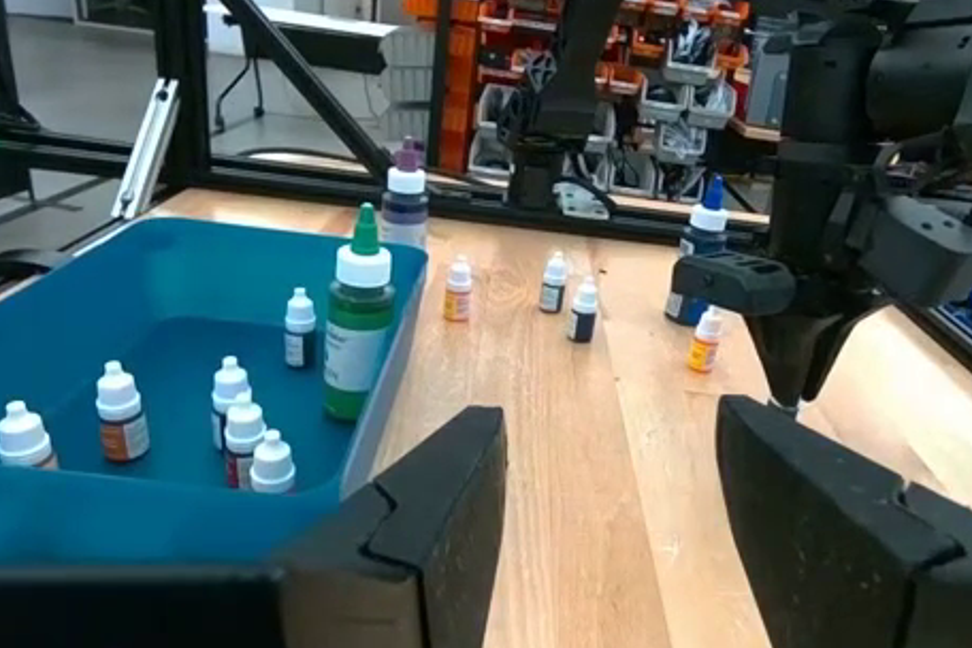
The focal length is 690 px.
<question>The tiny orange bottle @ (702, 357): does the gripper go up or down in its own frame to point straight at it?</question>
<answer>Down.</answer>
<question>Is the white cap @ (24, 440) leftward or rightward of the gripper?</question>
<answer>Left.</answer>
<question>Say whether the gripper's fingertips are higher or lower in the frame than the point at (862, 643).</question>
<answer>Higher.</answer>
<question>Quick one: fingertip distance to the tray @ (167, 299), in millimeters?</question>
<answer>425 millimeters.</answer>
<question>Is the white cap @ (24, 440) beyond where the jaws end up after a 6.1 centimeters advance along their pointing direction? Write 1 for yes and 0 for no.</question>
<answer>1</answer>
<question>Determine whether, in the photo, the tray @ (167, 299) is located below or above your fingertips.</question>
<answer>Above.</answer>
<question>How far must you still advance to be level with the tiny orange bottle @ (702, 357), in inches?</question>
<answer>13.6 inches.</answer>
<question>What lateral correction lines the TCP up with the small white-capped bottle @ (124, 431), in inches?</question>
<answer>Left by 8.1 inches.</answer>
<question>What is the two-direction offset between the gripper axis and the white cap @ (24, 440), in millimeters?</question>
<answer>Left by 215 millimeters and down by 88 millimeters.</answer>
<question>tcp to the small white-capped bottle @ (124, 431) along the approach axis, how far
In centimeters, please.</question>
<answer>17.8 centimeters.</answer>
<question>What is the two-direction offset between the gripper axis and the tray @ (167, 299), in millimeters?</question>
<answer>Left by 259 millimeters and down by 98 millimeters.</answer>
